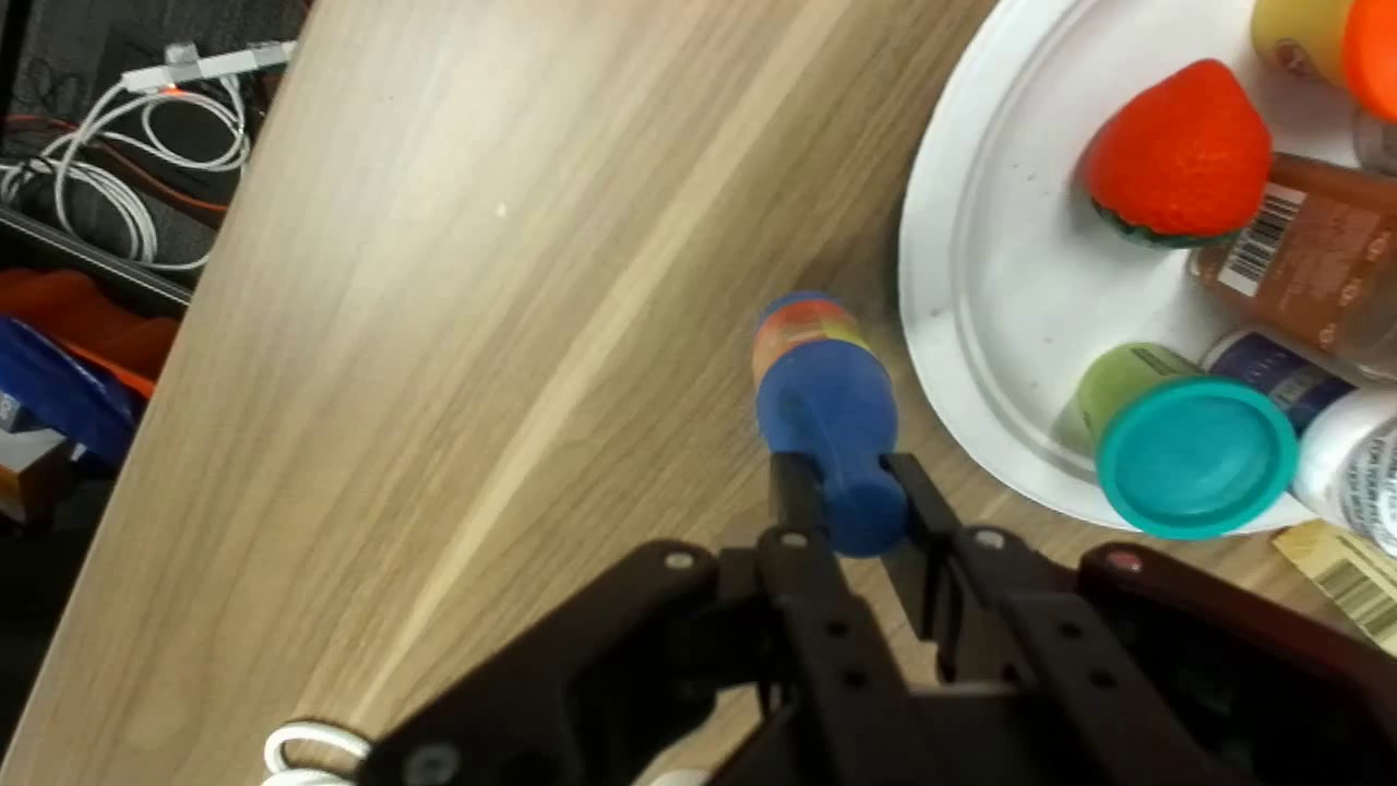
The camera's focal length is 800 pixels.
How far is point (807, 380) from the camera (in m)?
0.183
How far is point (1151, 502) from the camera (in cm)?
23.9
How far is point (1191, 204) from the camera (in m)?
0.209
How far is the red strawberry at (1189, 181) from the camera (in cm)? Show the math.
Real size ≈ 4.7 cm
Opposite edges: (1136, 95), (1227, 241)
Size in the image = √((1227 − 1136)² + (241 − 95)²) = 172 px
Distance from the camera = focal length × real size / size in the image = 800 × 4.7 / 172 = 21.9 cm
